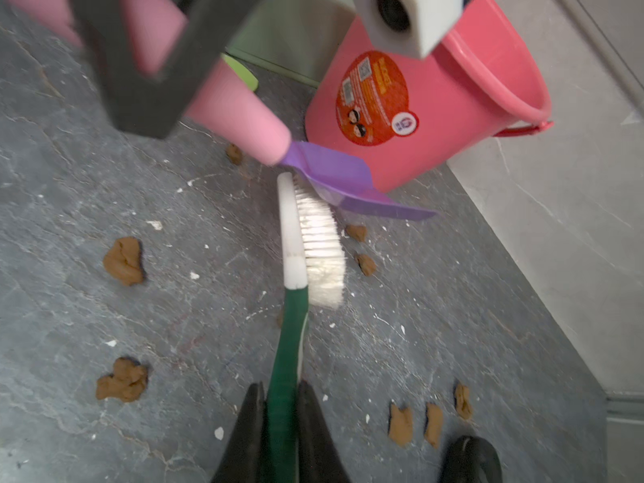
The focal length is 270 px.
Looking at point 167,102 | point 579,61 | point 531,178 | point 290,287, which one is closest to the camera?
point 167,102

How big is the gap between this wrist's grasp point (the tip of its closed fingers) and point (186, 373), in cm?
13.6

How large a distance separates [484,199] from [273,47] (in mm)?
477

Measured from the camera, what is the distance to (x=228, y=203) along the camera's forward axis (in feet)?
0.841

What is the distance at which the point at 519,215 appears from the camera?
56.6cm

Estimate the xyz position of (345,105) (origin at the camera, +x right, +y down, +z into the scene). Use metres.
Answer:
(0.022, -0.131, 0.286)

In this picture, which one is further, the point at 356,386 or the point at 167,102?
the point at 356,386

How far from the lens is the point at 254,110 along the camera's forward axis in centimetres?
9.5

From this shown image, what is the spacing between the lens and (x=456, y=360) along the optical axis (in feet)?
1.221

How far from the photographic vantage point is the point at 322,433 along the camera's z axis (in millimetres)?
72

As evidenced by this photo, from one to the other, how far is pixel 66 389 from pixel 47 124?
189 millimetres

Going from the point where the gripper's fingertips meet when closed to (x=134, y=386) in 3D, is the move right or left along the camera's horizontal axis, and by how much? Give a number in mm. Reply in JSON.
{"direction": "left", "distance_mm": 111}

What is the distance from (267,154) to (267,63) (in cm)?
31.6

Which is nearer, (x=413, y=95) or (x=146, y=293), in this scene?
(x=146, y=293)

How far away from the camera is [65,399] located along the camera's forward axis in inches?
5.75

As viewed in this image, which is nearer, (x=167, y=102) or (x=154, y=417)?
(x=167, y=102)

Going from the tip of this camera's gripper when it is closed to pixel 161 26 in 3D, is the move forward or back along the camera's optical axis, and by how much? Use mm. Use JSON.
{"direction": "back", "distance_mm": 33}

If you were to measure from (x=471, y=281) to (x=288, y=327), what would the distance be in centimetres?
43.6

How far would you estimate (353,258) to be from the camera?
331 mm

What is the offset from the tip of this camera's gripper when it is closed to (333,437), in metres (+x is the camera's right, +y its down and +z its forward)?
(0.021, 0.110, 0.146)

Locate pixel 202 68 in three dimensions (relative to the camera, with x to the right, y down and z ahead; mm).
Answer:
(-32, -43, 67)

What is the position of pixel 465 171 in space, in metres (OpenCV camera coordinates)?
(0.280, -0.131, 0.584)

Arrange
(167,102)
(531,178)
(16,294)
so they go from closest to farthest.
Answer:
1. (167,102)
2. (16,294)
3. (531,178)

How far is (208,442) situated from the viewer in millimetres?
184

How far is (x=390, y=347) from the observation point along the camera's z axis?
315mm

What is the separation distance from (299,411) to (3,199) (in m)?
0.238

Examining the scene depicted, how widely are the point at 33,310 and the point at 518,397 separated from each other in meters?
0.553
